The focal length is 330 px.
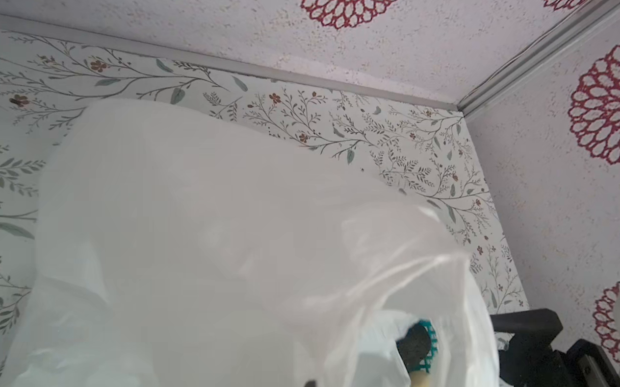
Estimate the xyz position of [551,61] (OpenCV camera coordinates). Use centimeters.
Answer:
(50.0, -25.4, 66.6)

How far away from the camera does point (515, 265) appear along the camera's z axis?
0.746m

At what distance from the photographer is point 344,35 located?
56.2 centimetres

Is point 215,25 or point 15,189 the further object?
point 215,25

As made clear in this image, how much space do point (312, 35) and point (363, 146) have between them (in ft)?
0.625

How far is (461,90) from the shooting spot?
2.592 feet

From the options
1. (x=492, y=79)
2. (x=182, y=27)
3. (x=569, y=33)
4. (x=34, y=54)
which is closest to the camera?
(x=34, y=54)

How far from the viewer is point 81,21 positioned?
0.447 meters

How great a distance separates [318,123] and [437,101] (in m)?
0.361

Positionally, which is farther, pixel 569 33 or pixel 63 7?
pixel 569 33

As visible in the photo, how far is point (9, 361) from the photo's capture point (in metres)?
0.296

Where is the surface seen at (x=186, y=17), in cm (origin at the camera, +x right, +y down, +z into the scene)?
(-16.8, -22.6, 47.7)

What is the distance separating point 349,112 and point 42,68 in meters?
0.430

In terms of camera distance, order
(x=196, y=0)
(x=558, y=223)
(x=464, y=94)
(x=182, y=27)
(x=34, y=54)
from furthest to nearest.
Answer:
(x=464, y=94) > (x=558, y=223) > (x=182, y=27) > (x=196, y=0) > (x=34, y=54)

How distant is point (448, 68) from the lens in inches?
27.50

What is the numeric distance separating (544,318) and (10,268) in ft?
1.537

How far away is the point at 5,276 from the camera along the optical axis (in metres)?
0.321

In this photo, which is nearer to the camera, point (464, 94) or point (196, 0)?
point (196, 0)

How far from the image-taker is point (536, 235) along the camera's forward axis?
70.2cm

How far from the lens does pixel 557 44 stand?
63.9 centimetres

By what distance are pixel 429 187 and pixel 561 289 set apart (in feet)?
1.176

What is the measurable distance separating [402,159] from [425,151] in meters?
0.076

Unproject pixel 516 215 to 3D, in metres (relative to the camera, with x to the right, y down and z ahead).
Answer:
(0.486, 0.050, 0.744)
